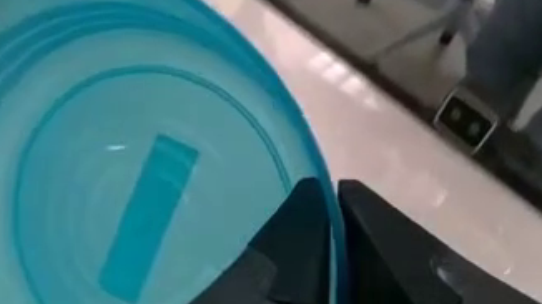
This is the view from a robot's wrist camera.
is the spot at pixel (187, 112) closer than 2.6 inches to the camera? no
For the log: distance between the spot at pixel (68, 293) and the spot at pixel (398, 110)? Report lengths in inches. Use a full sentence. The spot at pixel (398, 110) lies at a distance from the spot at pixel (68, 293) of about 14.1 inches.
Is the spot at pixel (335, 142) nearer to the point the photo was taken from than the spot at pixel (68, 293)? no
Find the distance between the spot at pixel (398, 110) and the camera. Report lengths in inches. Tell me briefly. The spot at pixel (398, 110) sits 18.1 inches from the camera.
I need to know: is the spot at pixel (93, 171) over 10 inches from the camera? no
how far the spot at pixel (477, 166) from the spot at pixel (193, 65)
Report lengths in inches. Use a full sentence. The distance separating the spot at pixel (477, 166) and the spot at pixel (193, 65) is roughly 14.0 inches.
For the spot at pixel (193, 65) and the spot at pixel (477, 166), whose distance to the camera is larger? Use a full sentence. Out of the spot at pixel (193, 65) and the spot at pixel (477, 166), the one further from the camera is the spot at pixel (477, 166).
